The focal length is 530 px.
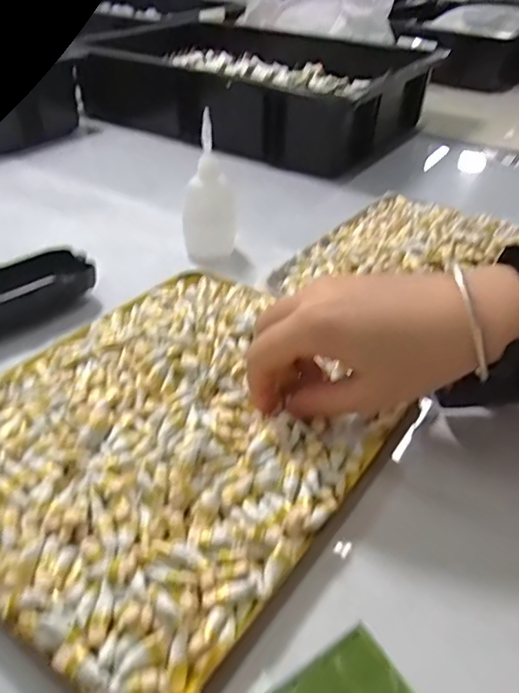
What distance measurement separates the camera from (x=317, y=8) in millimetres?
774

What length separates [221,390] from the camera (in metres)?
0.304

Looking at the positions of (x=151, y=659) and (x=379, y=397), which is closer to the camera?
(x=151, y=659)

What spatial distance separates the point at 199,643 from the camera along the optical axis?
0.198m

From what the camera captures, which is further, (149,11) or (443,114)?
(149,11)

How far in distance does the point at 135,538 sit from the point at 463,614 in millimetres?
142

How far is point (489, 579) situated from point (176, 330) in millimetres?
212

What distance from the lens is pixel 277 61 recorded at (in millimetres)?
802

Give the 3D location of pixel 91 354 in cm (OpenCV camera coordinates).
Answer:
(-9.9, 0.5, 31.3)

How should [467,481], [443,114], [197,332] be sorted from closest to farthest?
[467,481] → [197,332] → [443,114]

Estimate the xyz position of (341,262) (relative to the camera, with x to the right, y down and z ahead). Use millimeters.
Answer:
(62, -64, 403)

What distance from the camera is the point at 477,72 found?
995 millimetres

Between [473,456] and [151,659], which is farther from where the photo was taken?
[473,456]

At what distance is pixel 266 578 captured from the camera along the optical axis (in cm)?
21.7

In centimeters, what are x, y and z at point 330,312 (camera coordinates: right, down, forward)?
(3.3, -1.6, 24.4)

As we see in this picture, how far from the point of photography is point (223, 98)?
593 mm

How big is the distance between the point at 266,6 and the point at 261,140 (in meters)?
0.599

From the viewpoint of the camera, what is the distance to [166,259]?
17.50 inches

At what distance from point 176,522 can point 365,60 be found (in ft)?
2.385

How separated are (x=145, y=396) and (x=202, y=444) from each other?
0.051 m

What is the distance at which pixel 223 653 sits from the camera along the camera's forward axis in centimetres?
19.8

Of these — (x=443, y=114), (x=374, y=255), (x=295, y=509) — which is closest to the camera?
(x=295, y=509)

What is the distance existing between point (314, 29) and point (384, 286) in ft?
2.261
